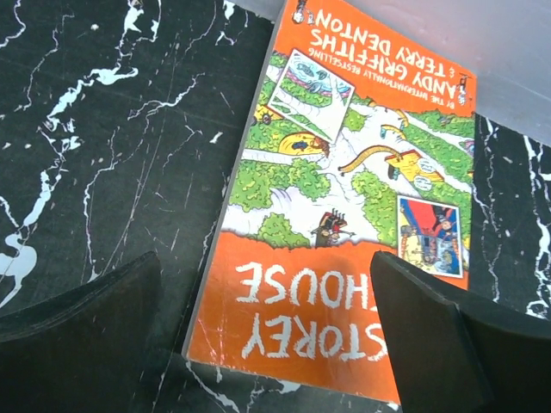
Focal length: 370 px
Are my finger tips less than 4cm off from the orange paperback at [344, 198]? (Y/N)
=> N
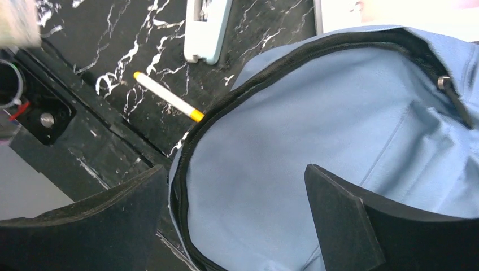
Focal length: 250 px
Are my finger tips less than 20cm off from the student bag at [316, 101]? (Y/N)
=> Y
